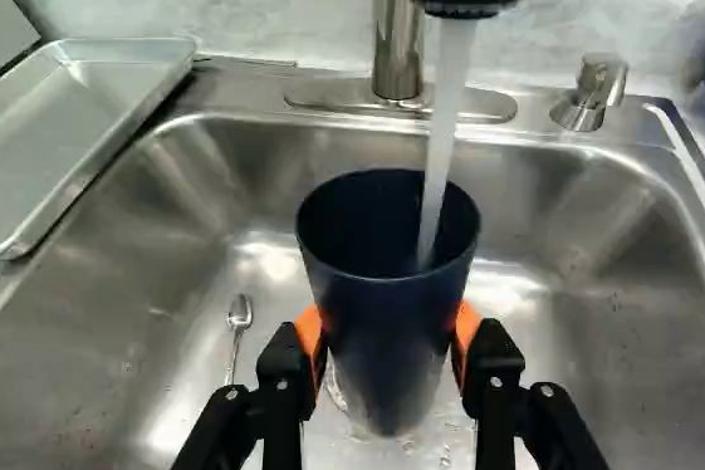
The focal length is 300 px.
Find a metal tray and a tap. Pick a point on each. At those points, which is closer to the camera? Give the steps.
Metal tray: at (68, 106), depth ~ 34.8 cm
Tap: at (579, 109), depth ~ 30.3 cm
Depths: 30.3 < 34.8
Closer to the camera: tap
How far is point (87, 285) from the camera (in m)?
0.281
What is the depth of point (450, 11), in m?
0.089
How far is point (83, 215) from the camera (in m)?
0.265
